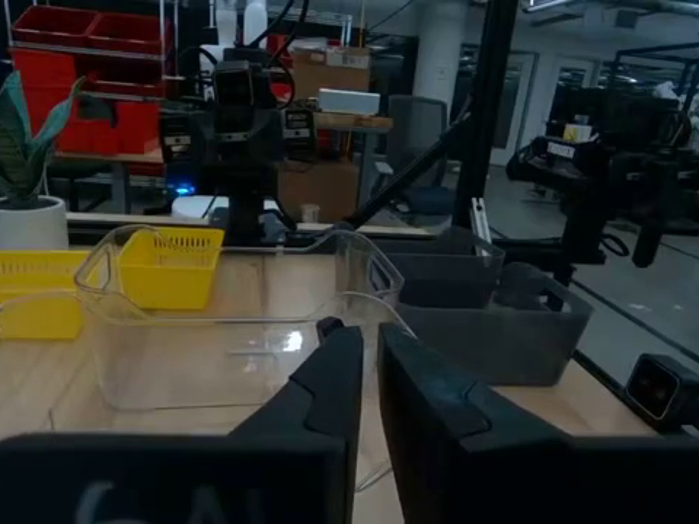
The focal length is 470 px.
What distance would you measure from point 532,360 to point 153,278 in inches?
16.43

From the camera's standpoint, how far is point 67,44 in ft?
11.094

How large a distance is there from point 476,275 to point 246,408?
0.911 ft

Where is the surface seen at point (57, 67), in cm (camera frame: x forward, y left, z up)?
(191.6, 122.0, 81.2)

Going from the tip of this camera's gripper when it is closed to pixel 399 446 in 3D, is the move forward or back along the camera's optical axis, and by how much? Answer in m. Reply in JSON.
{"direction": "back", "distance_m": 0.023}

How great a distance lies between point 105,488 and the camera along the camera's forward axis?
33 millimetres

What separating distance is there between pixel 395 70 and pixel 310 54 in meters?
2.100

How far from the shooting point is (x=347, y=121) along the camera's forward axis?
7.608ft

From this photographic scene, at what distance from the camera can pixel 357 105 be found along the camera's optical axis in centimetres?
236.9

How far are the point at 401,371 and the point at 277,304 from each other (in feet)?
1.729

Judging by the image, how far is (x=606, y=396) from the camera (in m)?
0.467

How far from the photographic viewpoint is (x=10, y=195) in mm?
622

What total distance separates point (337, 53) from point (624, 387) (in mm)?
2452

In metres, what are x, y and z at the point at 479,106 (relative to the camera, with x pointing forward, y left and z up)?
(0.751, -0.205, 0.245)

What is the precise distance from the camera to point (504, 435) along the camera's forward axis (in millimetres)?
59

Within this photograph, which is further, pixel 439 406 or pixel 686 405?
pixel 686 405

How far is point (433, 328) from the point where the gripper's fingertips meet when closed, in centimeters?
34.2

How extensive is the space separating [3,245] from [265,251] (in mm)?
358

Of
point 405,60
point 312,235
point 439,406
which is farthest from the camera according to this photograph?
point 405,60

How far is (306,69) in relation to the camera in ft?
8.348

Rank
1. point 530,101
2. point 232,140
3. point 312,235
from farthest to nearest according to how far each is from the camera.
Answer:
point 530,101 → point 312,235 → point 232,140

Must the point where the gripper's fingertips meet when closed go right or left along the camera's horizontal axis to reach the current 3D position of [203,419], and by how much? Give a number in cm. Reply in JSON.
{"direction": "left", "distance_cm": 13.0}

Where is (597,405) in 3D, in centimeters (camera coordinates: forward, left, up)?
(45.3, -23.6, -13.7)

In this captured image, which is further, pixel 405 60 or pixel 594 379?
pixel 405 60

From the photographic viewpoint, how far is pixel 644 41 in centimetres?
482.6

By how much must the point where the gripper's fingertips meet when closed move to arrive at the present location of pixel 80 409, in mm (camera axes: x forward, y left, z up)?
(267, 227, -101)

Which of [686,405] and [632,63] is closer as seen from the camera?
[686,405]
